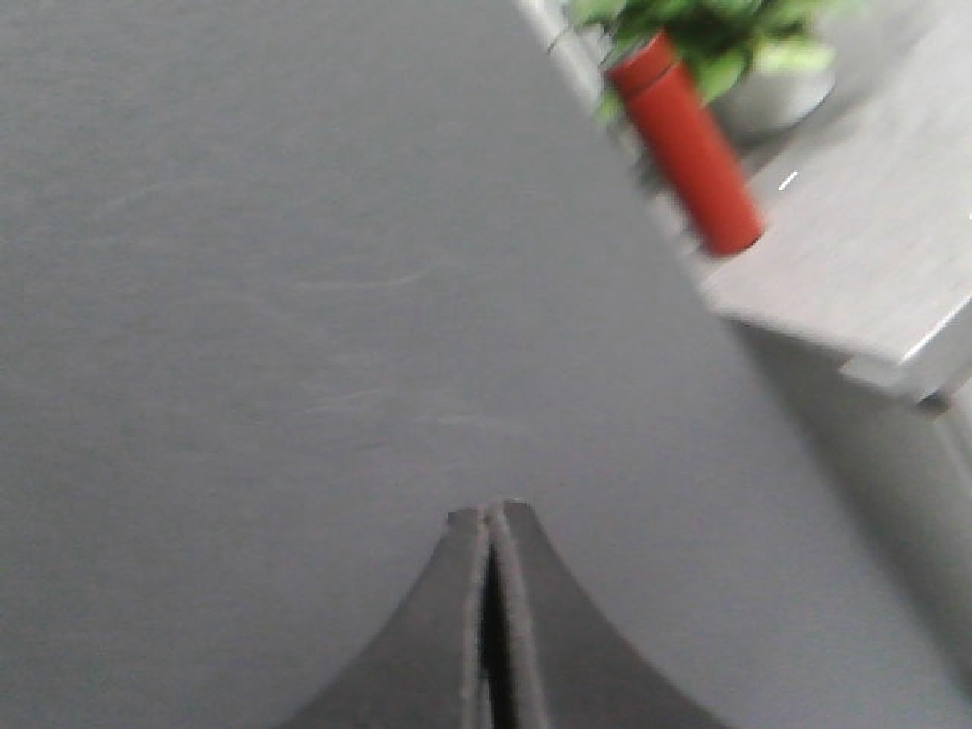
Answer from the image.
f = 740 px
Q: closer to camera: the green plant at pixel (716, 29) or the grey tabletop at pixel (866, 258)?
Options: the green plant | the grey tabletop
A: the grey tabletop
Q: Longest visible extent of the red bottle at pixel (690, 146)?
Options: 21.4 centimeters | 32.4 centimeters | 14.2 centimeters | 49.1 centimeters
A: 21.4 centimeters
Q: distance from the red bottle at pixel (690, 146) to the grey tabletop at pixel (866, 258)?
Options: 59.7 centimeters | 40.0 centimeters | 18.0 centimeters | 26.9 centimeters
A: 18.0 centimeters
